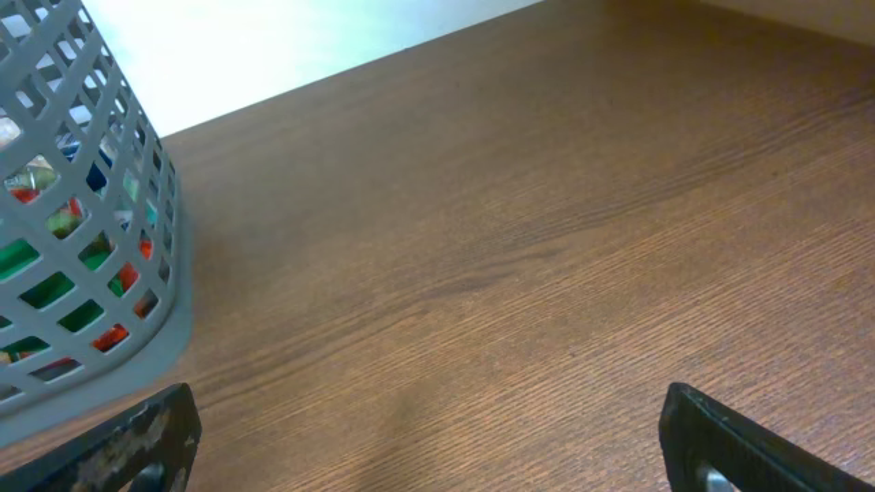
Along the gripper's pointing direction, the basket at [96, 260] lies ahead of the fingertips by 14 centimeters.
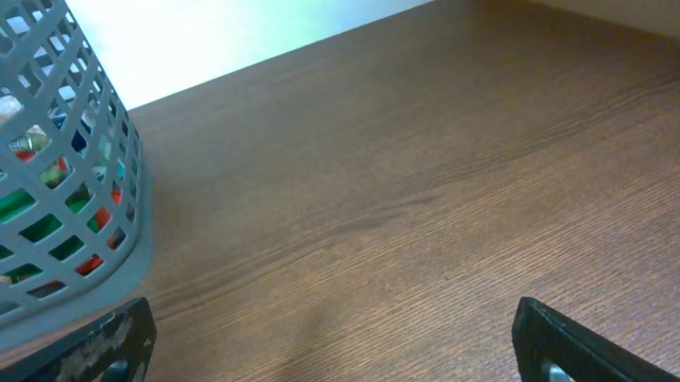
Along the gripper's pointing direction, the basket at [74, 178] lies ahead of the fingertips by 13 centimeters.
